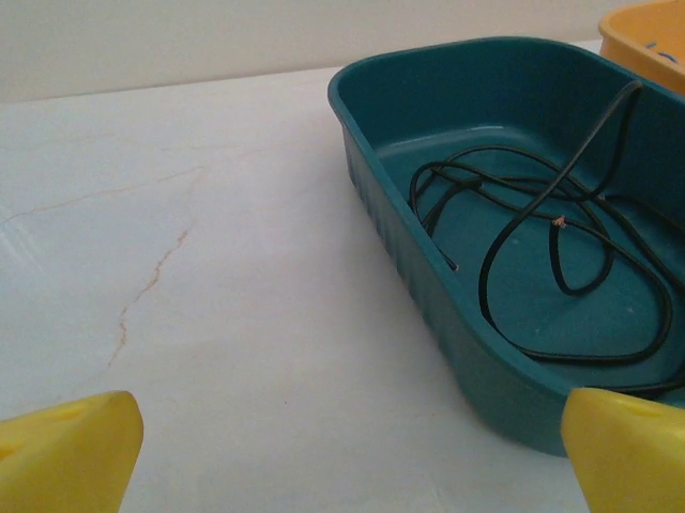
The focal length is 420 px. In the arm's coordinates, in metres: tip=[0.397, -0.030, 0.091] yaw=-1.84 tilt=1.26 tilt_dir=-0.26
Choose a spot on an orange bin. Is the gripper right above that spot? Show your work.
Orange bin: pixel (653, 27)
Spot straight below the gripper: below the picture
Gap right in the picture ≈ 0.234 m
Gap up in the picture ≈ 0.307 m
Picture right, in the arm's axes = (cos(yaw), sin(yaw)) = (cos(-1.84), sin(-1.84)) = (-0.266, -0.964)
Picture up, in the arm's axes = (-sin(yaw), cos(yaw)) = (0.964, -0.266)
Move = gap right × picture right + gap up × picture up = 0.234 × (-0.266, -0.964) + 0.307 × (0.964, -0.266) = (0.234, -0.307) m
Target = tip + move = (0.397, -0.030) + (0.234, -0.307) = (0.631, -0.337) m
Distance to move = √(0.234² + (-0.307)²) = 0.386 m
Lined up (within 0.02 m)? 0.386 ≥ 0.02, so no
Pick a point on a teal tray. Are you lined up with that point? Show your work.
Teal tray: pixel (412, 107)
Spot straight below the gripper: below the picture
Gap right in the picture ≈ 0.044 m
Gap up in the picture ≈ 0.232 m
Picture right, in the arm's axes = (cos(yaw), sin(yaw)) = (cos(-1.84), sin(-1.84)) = (-0.266, -0.964)
Picture up, in the arm's axes = (-sin(yaw), cos(yaw)) = (0.964, -0.266)
Move = gap right × picture right + gap up × picture up = 0.044 × (-0.266, -0.964) + 0.232 × (0.964, -0.266) = (0.212, -0.104) m
Target = tip + move = (0.397, -0.030) + (0.212, -0.104) = (0.609, -0.134) m
Distance to move = √(0.212² + (-0.104)²) = 0.236 m
Lined up (within 0.02 m)? 0.236 ≥ 0.02, so no
